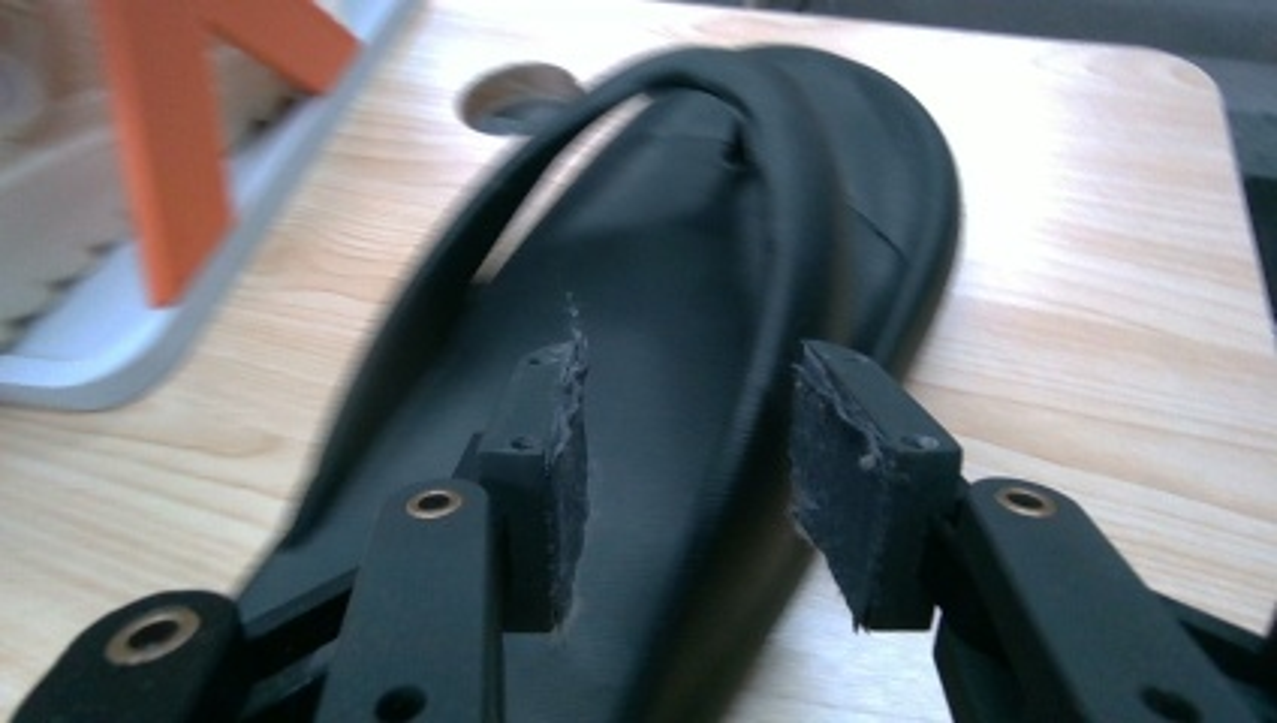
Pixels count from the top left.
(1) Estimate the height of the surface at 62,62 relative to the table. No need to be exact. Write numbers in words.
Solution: six centimetres
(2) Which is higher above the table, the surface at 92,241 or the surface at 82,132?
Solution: the surface at 82,132
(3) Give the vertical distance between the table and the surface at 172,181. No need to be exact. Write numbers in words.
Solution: four centimetres
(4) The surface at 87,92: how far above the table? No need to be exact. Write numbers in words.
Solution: five centimetres
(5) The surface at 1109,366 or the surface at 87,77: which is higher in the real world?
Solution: the surface at 87,77
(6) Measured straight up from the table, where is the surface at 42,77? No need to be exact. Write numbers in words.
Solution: six centimetres
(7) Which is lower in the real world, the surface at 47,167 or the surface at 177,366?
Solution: the surface at 177,366
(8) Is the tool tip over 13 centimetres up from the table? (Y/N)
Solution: N
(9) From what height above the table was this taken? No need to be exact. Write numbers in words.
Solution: fifteen centimetres
